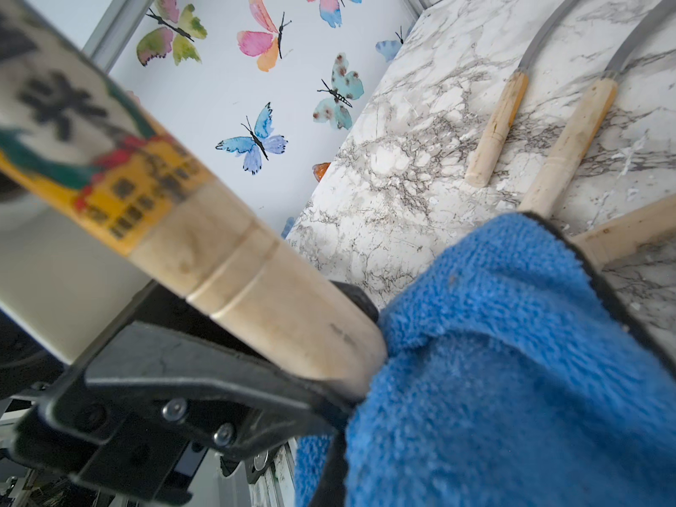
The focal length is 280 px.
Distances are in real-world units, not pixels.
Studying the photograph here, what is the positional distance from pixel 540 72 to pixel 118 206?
392 millimetres

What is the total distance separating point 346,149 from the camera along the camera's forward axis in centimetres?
58.8

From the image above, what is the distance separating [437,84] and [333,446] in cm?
49.2

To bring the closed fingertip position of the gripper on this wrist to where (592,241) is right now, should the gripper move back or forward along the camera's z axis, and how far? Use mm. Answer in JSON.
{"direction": "forward", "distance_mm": 76}

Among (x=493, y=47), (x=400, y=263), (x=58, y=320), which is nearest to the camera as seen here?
(x=58, y=320)

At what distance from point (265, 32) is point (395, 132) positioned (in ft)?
1.070

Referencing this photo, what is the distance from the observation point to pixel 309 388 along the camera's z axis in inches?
2.78

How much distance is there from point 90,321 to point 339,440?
3.77 inches

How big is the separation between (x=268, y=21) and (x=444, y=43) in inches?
13.19

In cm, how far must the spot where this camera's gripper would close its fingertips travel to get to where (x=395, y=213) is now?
30.9

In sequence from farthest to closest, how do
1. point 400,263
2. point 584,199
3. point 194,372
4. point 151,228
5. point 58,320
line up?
point 400,263 > point 584,199 > point 58,320 > point 194,372 > point 151,228

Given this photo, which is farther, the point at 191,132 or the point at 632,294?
the point at 191,132

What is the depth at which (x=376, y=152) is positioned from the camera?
490 mm

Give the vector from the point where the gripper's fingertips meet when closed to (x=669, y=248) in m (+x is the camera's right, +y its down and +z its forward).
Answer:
(0.195, -0.053, 0.061)

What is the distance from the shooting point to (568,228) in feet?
0.667

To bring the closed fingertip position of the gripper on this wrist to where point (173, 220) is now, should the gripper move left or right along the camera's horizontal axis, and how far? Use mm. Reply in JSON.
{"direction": "left", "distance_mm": 41}

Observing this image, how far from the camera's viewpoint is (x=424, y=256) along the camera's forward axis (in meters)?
0.307

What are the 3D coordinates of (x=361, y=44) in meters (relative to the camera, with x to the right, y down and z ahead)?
(0.054, -0.434, 0.625)

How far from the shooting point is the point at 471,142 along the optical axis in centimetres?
32.4

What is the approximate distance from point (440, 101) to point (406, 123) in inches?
2.46

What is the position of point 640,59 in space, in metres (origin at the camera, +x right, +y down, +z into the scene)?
(0.252, -0.151, 0.212)

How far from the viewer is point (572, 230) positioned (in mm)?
201

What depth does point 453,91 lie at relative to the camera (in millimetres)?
394

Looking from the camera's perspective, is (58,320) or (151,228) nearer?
(151,228)

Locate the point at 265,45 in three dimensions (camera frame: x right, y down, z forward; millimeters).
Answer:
(-138, -378, 566)

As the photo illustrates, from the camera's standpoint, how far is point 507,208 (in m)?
0.252

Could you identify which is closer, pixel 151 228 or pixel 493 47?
pixel 151 228
